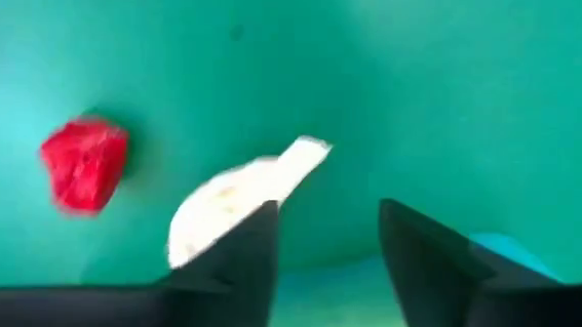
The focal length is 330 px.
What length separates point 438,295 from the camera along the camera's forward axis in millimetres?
70

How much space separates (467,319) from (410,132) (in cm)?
8.5

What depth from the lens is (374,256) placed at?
0.521 feet

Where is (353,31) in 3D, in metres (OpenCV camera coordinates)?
(0.022, -0.047, 0.117)

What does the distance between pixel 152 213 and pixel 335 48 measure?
10.7 centimetres

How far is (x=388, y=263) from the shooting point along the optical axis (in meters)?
0.10

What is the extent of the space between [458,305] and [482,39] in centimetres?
9.7

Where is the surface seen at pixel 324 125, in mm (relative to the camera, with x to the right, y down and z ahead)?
(13, -15, 132)

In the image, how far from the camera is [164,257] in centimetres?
16.2

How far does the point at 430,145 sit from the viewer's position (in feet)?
0.44

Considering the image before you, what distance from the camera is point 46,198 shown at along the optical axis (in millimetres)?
149

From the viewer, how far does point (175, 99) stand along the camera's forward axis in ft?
0.42

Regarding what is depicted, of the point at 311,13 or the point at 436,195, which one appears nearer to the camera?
the point at 311,13

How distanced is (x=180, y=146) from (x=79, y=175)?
0.04 meters

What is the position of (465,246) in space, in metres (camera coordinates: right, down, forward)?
(0.037, 0.018, 0.070)

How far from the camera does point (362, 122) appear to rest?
13.2 cm

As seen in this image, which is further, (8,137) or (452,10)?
(8,137)

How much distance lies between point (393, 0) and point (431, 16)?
0.049ft

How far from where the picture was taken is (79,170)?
0.12m

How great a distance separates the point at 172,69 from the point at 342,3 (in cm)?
6.5

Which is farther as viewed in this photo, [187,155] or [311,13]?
[187,155]
